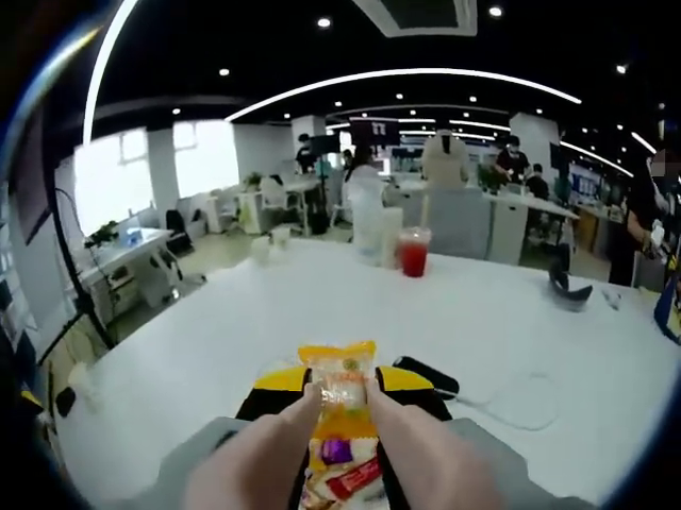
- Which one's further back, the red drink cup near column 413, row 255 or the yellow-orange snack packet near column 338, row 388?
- The red drink cup lies farther out.
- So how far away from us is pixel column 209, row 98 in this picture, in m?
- That's 2.703 meters.
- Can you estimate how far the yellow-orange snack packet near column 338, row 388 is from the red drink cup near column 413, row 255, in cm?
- Around 52.0 centimeters, point to point.
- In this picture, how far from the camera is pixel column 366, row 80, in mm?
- That's 3432 millimeters.
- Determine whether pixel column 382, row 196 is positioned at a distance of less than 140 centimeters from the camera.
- Yes
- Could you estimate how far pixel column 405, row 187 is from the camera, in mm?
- Maybe 2420 millimeters.
